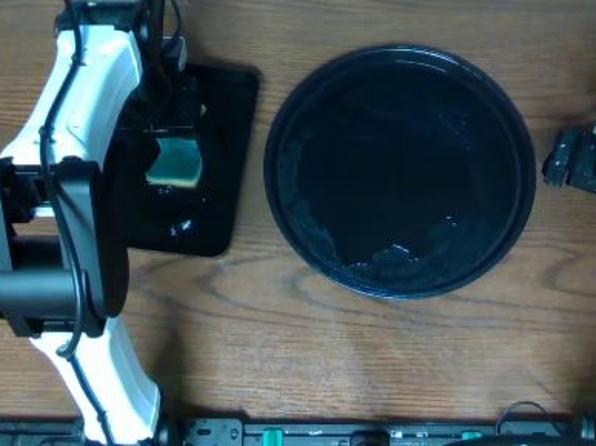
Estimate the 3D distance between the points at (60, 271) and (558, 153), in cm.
56.0
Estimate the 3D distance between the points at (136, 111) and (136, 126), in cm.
3.8
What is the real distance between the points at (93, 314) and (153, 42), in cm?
28.0
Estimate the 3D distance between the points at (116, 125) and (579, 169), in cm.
52.8
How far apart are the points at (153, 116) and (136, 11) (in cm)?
16.8
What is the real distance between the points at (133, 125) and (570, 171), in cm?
50.0
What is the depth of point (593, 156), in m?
0.793
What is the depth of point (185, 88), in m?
0.818
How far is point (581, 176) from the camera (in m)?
0.790
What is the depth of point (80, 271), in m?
0.499
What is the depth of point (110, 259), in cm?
51.6
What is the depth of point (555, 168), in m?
0.815
